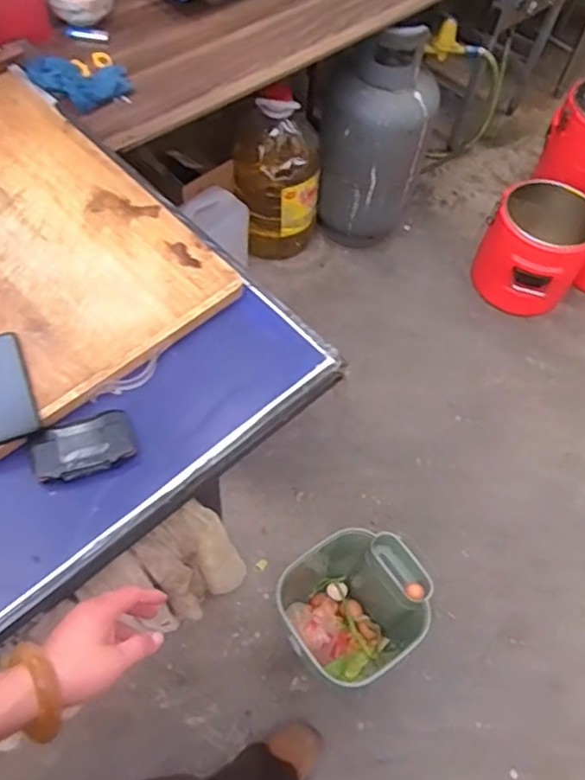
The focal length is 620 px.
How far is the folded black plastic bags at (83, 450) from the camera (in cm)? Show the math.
Opposite edges: (31, 463), (134, 432)
True span ≈ 13.8 cm
Span in pixels = √((134 − 31)² + (463 − 432)²) = 108 px
Distance = focal length × true span ÷ span in pixels = 620 × 13.8 ÷ 108 = 79.2 cm
